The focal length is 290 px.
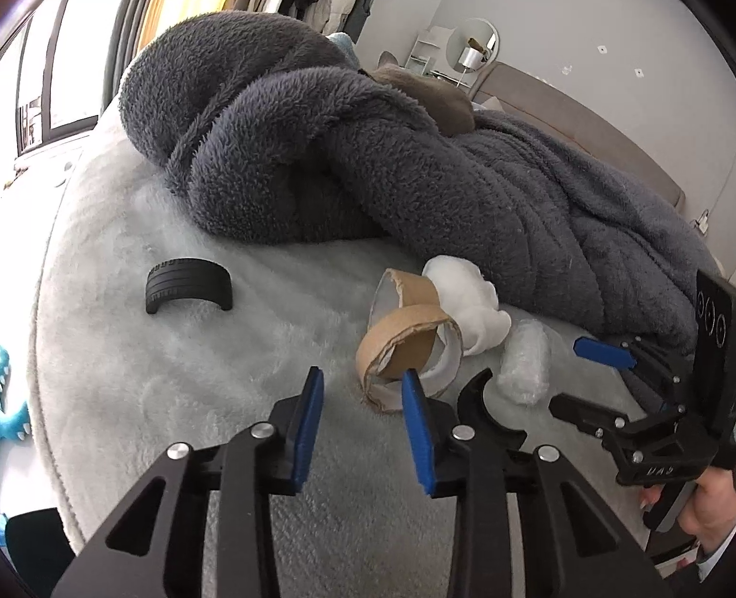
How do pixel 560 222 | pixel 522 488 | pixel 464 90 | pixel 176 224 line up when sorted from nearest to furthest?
pixel 522 488, pixel 176 224, pixel 560 222, pixel 464 90

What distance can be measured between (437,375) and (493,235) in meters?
0.131

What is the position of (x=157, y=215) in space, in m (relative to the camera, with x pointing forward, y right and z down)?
(0.172, -0.159, -0.064)

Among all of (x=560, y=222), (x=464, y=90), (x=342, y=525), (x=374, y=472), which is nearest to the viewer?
(x=342, y=525)

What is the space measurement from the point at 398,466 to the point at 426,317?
68 mm

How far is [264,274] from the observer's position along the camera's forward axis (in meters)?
0.173

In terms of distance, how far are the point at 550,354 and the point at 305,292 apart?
0.575ft

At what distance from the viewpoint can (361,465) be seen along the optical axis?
0.354ft

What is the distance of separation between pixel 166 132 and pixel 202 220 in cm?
8.7

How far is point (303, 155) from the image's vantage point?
158 mm

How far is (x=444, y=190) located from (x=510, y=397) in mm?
143

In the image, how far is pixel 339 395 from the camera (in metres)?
0.130

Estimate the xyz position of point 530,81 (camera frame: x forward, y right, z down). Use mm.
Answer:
(1319, 1095, -1457)

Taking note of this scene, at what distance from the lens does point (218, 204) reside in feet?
0.501

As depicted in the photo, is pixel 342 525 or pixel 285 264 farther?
pixel 285 264

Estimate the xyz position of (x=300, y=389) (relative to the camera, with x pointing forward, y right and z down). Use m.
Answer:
(0.124, -0.030, 0.040)

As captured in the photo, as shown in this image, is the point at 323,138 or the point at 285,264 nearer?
the point at 323,138

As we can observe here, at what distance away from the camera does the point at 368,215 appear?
0.734 feet

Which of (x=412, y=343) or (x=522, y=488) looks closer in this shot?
(x=522, y=488)

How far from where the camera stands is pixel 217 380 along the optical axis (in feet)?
0.365

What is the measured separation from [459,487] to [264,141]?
0.173 m

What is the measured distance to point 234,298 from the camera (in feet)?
0.488

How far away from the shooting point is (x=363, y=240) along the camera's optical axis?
0.823ft
